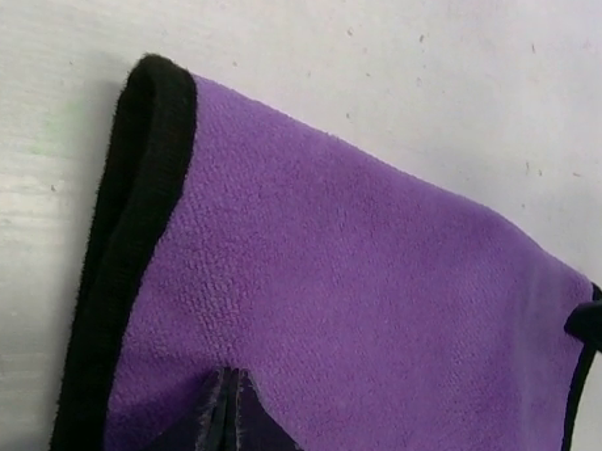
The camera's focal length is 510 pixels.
Toward the black hem at pixel (152, 138), the purple towel at pixel (391, 315) must move in the image in this vertical direction: up.
Left/right direction to push the black hem at pixel (152, 138) to the purple towel at pixel (391, 315): right.
the depth move for the black hem at pixel (152, 138) to reach the purple towel at pixel (391, 315), relative to the camera, is farther
